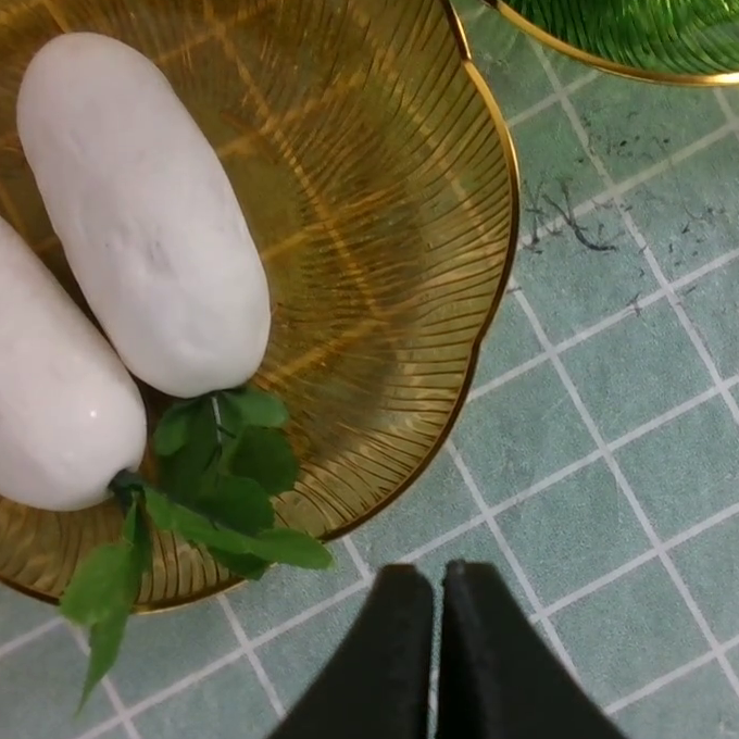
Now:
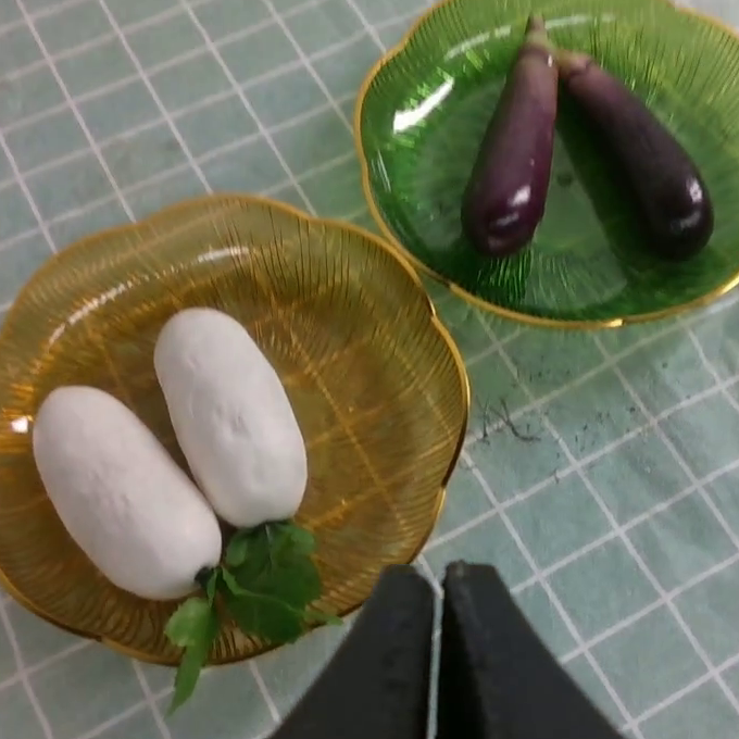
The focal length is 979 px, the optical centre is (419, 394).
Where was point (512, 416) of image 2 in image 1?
[577, 211]
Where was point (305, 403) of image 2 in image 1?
[264, 185]
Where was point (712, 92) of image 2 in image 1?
out of view
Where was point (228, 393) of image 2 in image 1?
[139, 196]
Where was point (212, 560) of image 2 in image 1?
[132, 458]
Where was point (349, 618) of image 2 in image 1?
[337, 516]
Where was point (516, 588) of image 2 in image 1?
[571, 469]
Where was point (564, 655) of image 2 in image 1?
[629, 562]
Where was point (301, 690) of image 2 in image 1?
[273, 605]
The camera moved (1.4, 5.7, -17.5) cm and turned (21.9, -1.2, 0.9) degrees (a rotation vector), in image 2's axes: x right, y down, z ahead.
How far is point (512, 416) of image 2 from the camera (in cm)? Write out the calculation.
Same point in image 1: (577, 211)
Lens distortion: small
Without the rotation = (577, 211) rotated by (-21.9, 1.2, -0.9) degrees = (599, 587)
Shift in y = 587 − 416 = 171 px
Pixels from centre = 587 − 394 = 193 px
Depth = (focal length × move down − pixels from centre × move ahead) / shift = (979 × 5.7 − 193 × (-17.5)) / 171 = (5580.3 − (-3377.5)) / 171 = 8957.8 / 171 = 52.4 cm
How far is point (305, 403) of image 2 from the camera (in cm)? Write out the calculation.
Same point in image 1: (264, 185)
Lens distortion: small
Without the rotation = (264, 185) rotated by (-21.9, 1.2, -0.9) degrees = (286, 566)
Shift in y = 566 − 403 = 163 px
Pixels from centre = 566 − 394 = 172 px
Depth = (focal length × move down − pixels from centre × move ahead) / shift = (979 × 5.7 − 172 × (-17.5)) / 163 = (5580.3 − (-3010)) / 163 = 8590.3 / 163 = 52.7 cm
